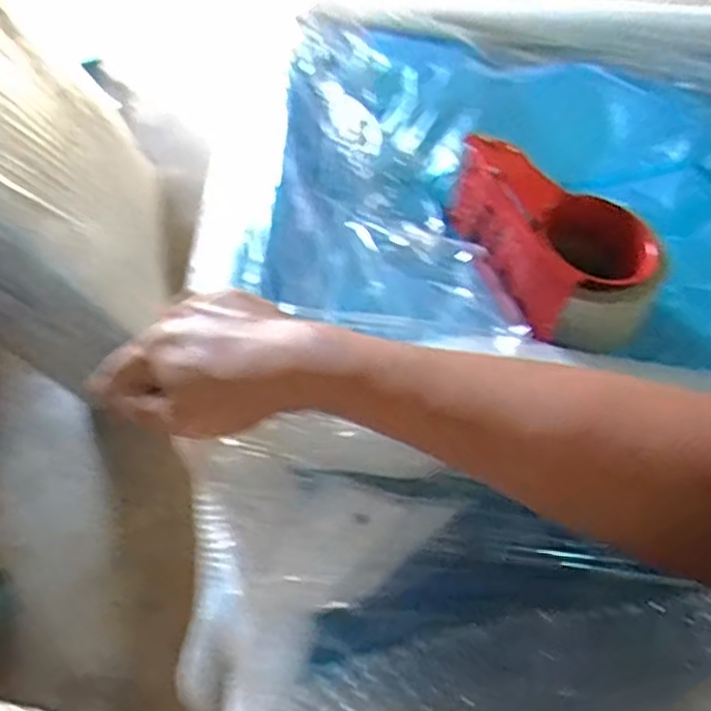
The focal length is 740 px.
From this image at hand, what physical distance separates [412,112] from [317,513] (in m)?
0.34

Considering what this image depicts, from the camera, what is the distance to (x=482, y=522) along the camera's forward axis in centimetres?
54.1

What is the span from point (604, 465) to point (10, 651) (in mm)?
1424

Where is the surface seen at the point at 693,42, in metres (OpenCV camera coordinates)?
(0.328, -0.303, 0.749)

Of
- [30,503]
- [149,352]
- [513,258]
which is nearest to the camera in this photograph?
[149,352]

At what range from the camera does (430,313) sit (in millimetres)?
488

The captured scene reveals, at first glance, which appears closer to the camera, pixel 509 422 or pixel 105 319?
pixel 509 422

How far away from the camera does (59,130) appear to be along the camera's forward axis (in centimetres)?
159.9

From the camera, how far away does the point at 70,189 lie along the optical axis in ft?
5.17

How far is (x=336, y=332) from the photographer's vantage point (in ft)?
1.33

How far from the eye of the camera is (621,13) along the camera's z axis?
30.32 inches

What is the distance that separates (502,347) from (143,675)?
1.16m

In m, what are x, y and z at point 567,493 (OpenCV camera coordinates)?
(0.101, 0.066, 0.357)

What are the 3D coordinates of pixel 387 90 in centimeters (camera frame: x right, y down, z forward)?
(2.7, -22.8, 65.4)

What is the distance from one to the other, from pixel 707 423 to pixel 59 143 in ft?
5.12

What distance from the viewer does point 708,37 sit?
0.75 metres

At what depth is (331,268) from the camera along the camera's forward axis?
0.52m

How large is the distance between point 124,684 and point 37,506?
22.28 inches

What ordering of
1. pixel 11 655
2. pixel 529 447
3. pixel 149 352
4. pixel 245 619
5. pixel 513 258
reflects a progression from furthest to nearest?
1. pixel 11 655
2. pixel 245 619
3. pixel 513 258
4. pixel 149 352
5. pixel 529 447

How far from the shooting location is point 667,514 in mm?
332

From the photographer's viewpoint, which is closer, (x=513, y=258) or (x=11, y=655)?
(x=513, y=258)

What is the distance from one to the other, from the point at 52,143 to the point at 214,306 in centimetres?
130.0
